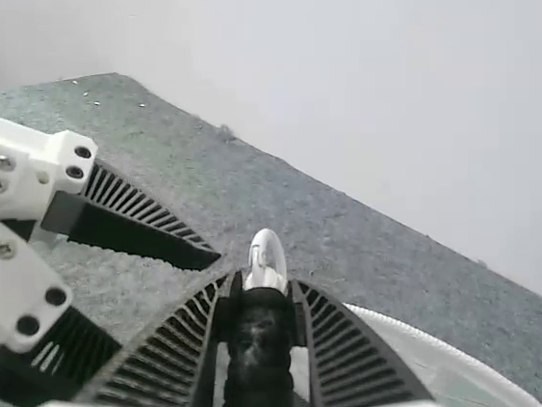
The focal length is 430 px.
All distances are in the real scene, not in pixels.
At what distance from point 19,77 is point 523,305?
3.431ft

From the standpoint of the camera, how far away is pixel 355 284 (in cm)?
44.3

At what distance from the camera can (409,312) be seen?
1.376 feet

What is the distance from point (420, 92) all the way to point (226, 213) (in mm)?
261

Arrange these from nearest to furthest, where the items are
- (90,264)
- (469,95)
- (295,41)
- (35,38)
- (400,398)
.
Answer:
(400,398) → (90,264) → (469,95) → (295,41) → (35,38)

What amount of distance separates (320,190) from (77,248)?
1.001 ft

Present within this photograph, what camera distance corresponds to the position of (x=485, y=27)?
0.426 meters

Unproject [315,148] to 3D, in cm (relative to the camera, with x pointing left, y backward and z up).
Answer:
(-6.1, -59.8, 7.7)

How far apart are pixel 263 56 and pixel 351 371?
1.823 ft

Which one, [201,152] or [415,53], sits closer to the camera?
[415,53]

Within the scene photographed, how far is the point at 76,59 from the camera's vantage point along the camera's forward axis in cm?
83.1

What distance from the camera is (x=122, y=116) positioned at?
65.9 centimetres

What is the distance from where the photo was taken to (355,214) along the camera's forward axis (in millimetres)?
553

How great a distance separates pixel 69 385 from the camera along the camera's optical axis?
0.122m

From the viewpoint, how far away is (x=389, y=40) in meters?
0.486

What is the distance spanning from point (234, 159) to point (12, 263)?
49.6 cm

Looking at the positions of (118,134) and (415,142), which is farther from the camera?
(118,134)

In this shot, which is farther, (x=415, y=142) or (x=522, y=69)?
(x=415, y=142)

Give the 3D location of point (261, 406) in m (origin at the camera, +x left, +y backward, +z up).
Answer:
(0.002, -0.102, -0.047)

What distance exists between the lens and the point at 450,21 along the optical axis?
1.454ft

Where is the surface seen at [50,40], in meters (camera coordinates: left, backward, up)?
(0.425, -0.858, 0.314)

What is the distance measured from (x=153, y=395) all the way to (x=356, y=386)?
3.8 centimetres

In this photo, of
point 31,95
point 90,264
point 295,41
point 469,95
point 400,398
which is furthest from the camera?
point 31,95
